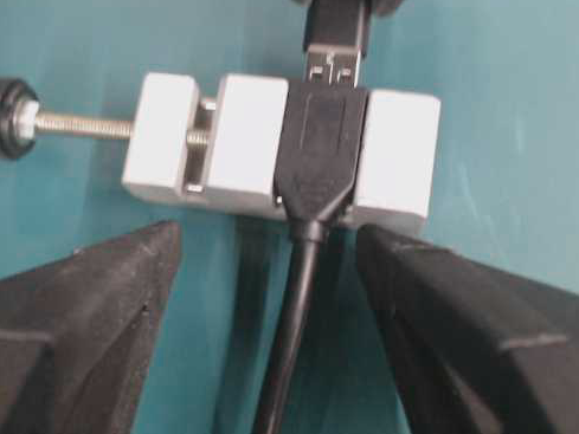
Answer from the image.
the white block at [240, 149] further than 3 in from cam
yes
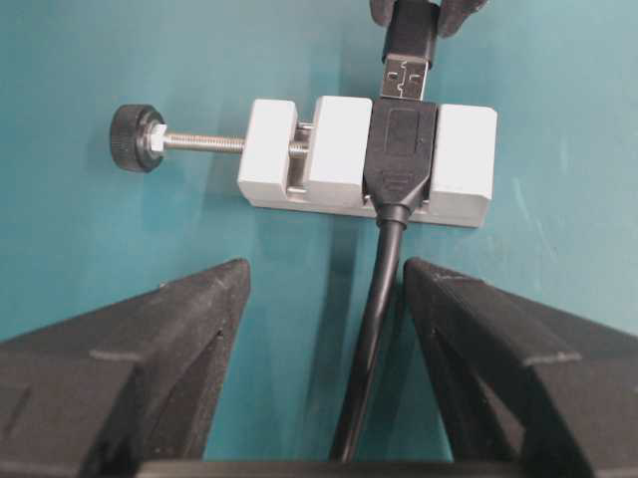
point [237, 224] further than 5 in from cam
yes
